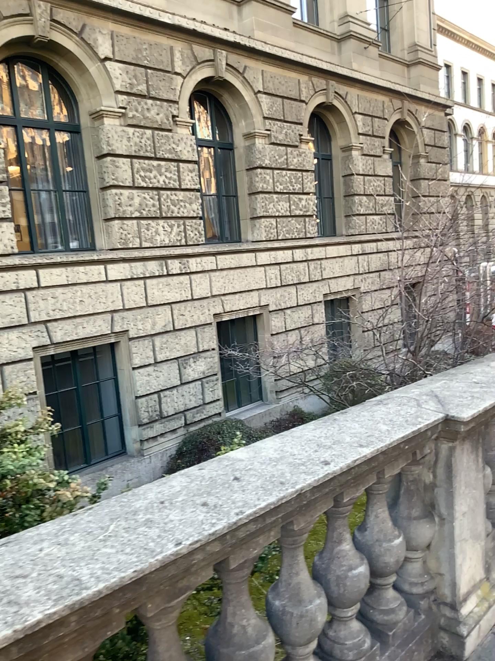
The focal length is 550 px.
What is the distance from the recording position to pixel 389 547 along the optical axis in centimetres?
208

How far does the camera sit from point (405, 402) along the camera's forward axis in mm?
2162

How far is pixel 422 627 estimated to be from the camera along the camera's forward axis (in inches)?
87.0

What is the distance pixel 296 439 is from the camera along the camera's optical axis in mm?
1803

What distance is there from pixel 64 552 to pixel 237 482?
1.57 feet

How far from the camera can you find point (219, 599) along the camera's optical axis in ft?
6.66

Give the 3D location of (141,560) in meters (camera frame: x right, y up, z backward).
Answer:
(-0.21, -0.47, -1.09)

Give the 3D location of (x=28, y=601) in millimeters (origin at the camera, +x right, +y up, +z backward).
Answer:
(-384, -489, -960)

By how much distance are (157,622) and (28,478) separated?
863 millimetres

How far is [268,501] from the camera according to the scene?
4.42ft

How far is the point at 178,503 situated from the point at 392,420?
0.96 m

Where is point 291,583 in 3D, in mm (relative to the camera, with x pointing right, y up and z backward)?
(141, -815, -1709)

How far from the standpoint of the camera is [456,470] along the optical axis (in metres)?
2.19

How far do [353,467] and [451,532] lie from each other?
892 millimetres

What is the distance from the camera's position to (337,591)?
1.90m

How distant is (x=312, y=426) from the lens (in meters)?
1.96
